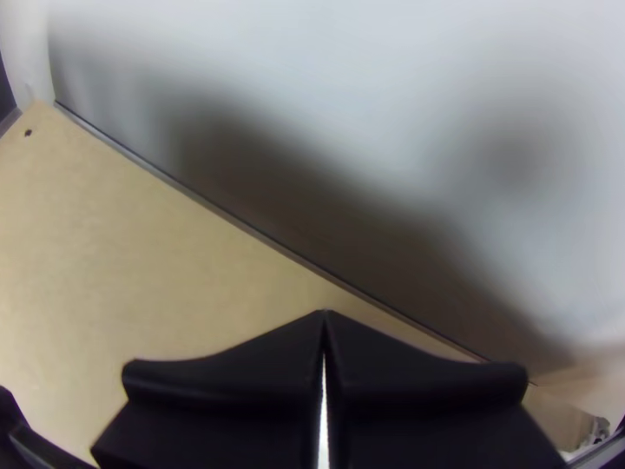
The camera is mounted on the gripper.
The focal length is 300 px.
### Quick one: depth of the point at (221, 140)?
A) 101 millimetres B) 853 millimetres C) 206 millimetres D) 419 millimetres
D

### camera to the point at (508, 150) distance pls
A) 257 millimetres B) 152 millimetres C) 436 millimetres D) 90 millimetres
A

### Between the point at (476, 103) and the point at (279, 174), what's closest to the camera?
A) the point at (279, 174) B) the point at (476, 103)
B

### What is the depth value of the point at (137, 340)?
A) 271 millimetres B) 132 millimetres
B

